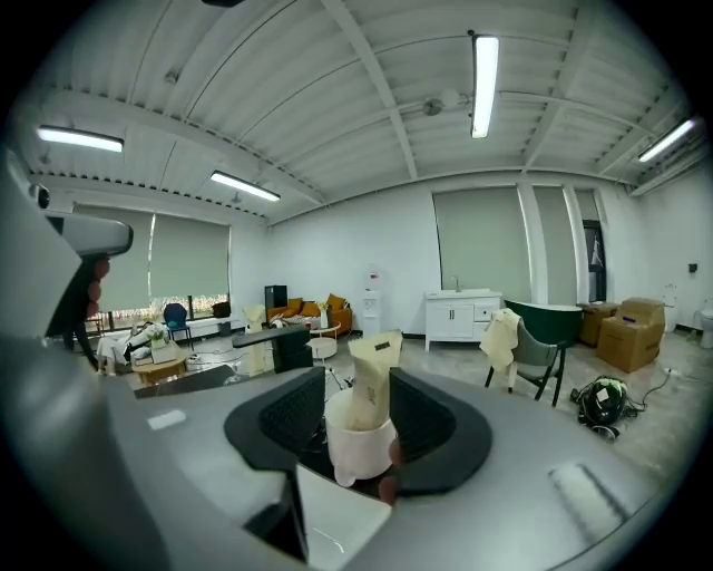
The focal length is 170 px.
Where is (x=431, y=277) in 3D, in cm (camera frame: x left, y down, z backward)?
(-120.2, -13.3, -258.6)

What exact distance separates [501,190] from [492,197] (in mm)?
239

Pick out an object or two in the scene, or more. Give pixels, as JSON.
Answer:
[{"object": "cream paper-wrapped toothbrush", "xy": [372, 379]}, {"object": "white cup", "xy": [360, 439]}]

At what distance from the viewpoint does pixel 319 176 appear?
257.4 cm

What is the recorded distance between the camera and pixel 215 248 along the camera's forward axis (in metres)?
3.058

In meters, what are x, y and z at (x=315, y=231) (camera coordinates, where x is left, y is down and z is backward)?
(0.900, -1.171, -3.501)

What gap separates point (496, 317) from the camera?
0.747 m

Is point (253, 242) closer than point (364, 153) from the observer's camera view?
No

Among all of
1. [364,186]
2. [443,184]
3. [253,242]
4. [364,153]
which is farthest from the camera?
[253,242]

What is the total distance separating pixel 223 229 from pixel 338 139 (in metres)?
3.238

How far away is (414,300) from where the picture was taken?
270.4 cm

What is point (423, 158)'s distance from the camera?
7.021 ft

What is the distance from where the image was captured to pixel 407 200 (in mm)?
2687

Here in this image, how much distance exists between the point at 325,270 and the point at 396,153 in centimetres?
244.4

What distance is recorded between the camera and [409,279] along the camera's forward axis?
107.84 inches

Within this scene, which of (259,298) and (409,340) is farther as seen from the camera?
(259,298)

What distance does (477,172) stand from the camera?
7.085 ft

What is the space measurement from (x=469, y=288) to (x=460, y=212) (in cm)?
125.6
